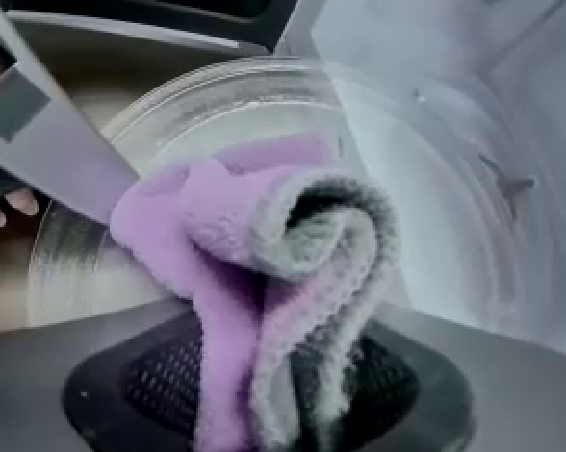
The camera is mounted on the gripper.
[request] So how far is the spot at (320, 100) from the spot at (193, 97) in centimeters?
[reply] I'd say 7.3 cm.
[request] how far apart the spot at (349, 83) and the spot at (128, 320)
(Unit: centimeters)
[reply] Looks like 16.5 cm.
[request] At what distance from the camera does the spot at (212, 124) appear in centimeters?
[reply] Somewhere near 14.4 cm.
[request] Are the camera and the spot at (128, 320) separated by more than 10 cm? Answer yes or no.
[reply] no
